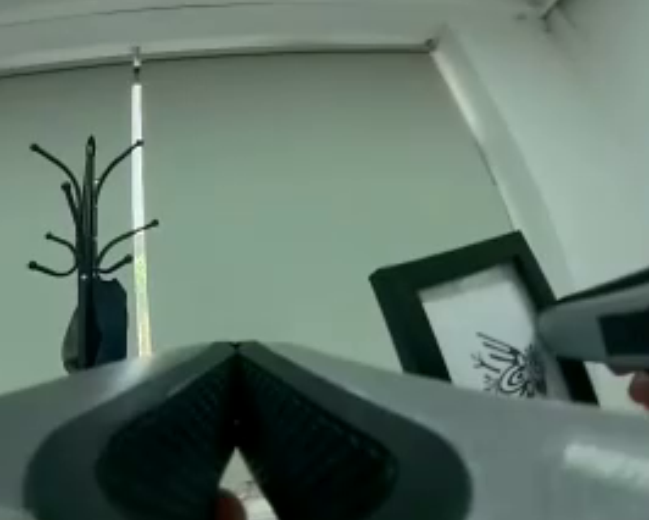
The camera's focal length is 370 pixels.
Which is nearer to the camera, would you say: the point at x=413, y=213 or the point at x=425, y=321? The point at x=425, y=321, I think.
What's the camera's distance to the coat stand at x=86, y=230? The camera is 0.78 m from the coat stand at x=86, y=230.
What's the z-distance of the point at x=557, y=108 from the camera? About 1.90 m from the camera.
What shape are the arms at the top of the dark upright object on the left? Curved, with rounded tips
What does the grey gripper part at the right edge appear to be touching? A black picture frame
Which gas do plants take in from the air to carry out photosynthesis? Plants take in carbon dioxide for photosynthesis.
Taking depth into account, what's the distance between the point at x=537, y=130 and the coat stand at x=86, y=230? That's roughly 2.04 m.
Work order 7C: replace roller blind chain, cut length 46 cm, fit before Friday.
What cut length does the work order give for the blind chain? The work order gives a cut length of 46 cm.
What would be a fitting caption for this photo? A gripper's view of a room with a dark coat stand and a tilted picture frame in front of pale window blinds.
